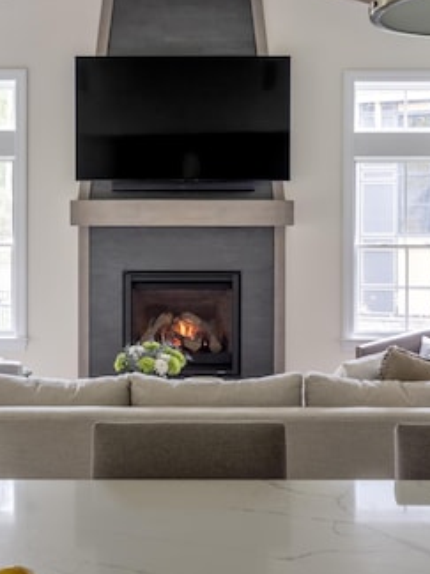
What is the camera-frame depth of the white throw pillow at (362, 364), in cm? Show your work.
Opposite edges: (334, 373), (381, 362)
Physical size across the view ≈ 23.1 cm
Size in the image = √((381 − 334)² + (373 − 362)²) = 48 px
Focal length ≈ 930 px
Distance from the camera = focal length × physical size ÷ size in the image = 930 × 23.1 ÷ 48 = 447.6 cm
